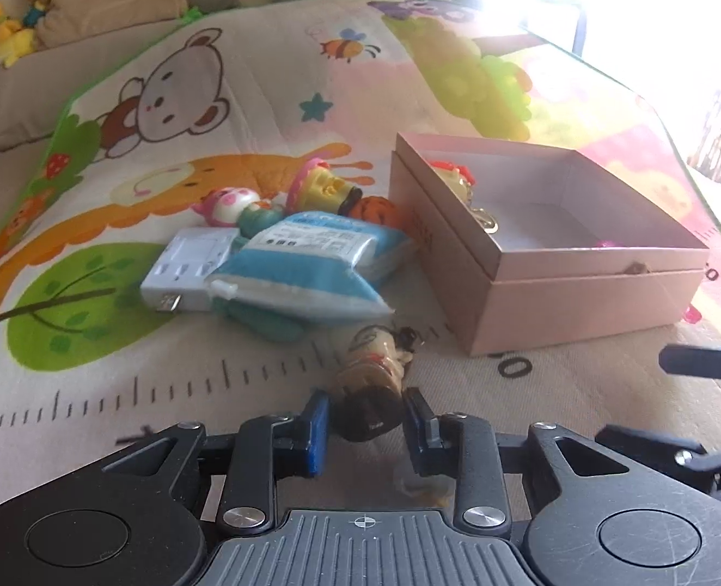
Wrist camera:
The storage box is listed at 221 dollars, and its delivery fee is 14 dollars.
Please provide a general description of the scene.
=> A mat printed with cartoon animals and plants is spread out, and an open pink box stands on its right side. Several small figurines, a white plastic device and a blue and white packet lie near the box. A dark two-jawed gripper reaches in from the bottom of the view.
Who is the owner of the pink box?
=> The photo does not show who owns the pink box.
Can you tell how far the blue packet at [303, 267] is from the camera?
=> ~195mm
Which sits further from the lens, the play mat at [89, 376] or the spot at [72, 422]?
=> The play mat at [89, 376]
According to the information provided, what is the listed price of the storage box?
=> The storage box is listed at 221 dollars.
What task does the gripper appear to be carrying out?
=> The gripper appears to be picking up or handling a small figurine positioned between its jaws.
What's the z-distance of the pink box at [569, 289] from the camera?
=> ~202mm
How far is the spot at [619, 363] from me, looking through this camera?
=> ~221mm
